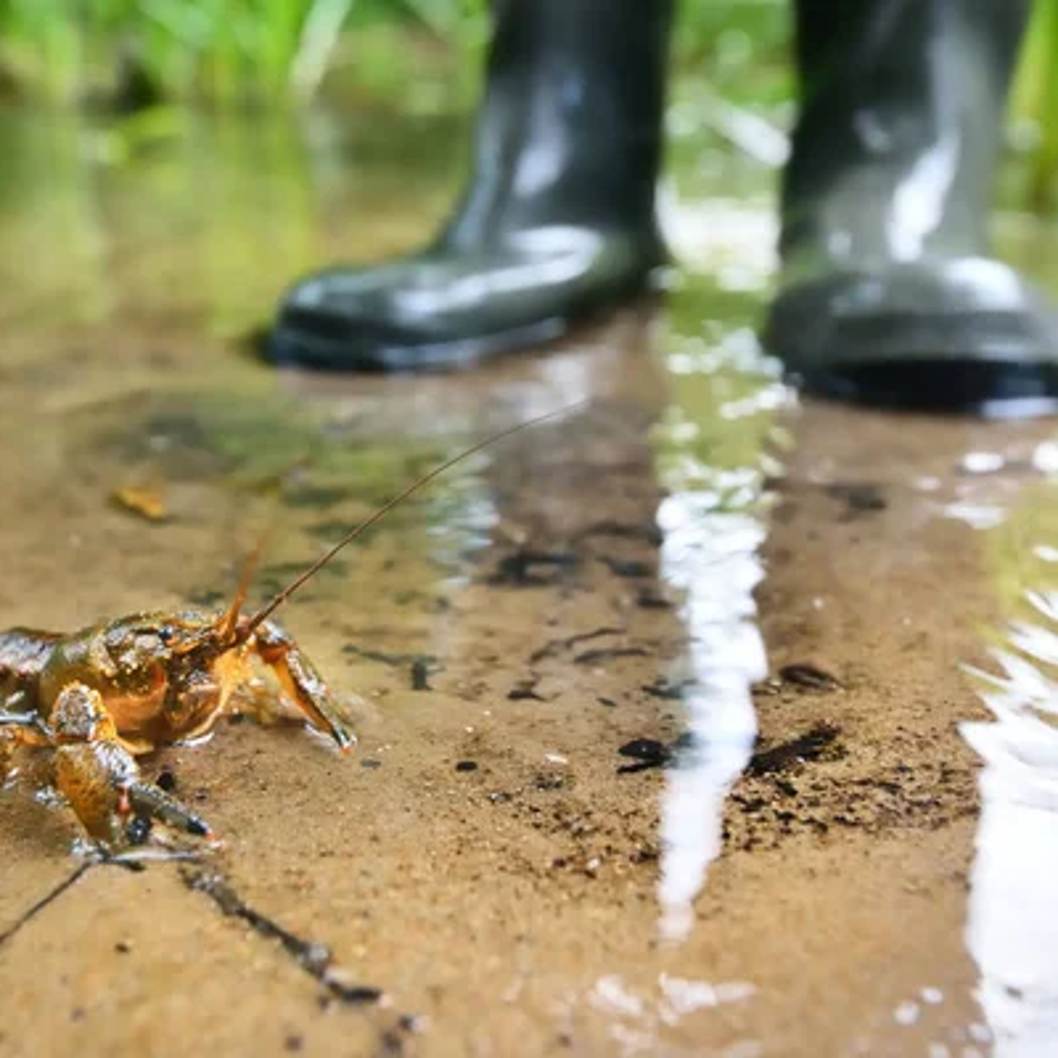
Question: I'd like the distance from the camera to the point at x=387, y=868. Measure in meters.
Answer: 0.577 m

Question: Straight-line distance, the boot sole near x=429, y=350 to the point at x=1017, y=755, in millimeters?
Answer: 561 mm

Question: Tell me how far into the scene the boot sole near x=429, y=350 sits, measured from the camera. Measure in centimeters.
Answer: 110.6 cm

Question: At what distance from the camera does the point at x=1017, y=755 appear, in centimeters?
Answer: 62.3 cm

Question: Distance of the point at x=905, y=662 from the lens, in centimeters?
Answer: 69.2 cm

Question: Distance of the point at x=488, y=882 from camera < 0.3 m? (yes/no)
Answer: No

